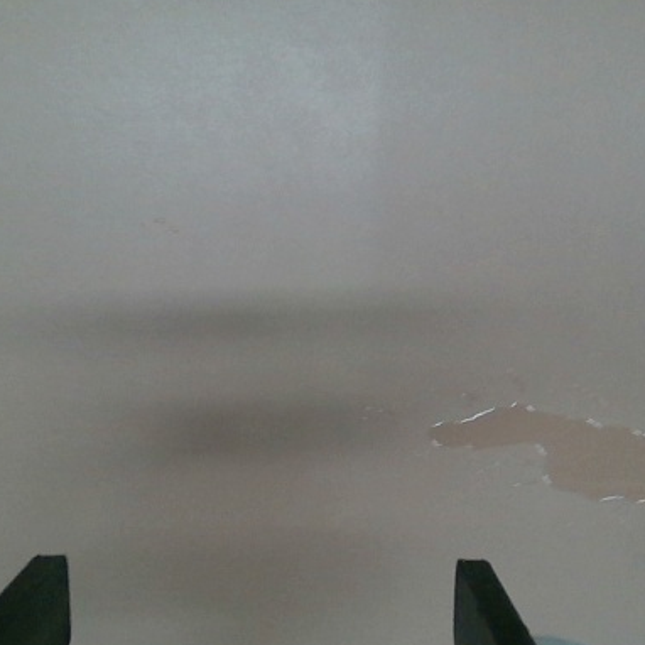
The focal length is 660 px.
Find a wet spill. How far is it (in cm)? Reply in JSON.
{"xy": [598, 461], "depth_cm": 56.0}
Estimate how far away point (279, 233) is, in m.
0.502
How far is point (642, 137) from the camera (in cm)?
50.5
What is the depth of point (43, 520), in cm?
53.8
